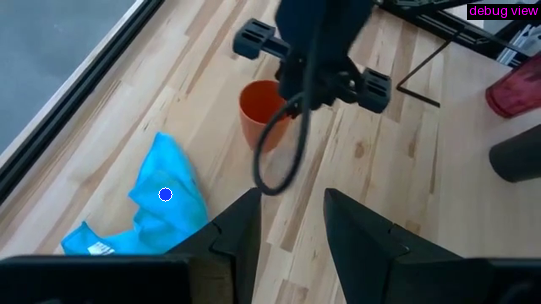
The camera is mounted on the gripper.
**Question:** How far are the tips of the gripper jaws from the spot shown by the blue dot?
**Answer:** About 316 millimetres

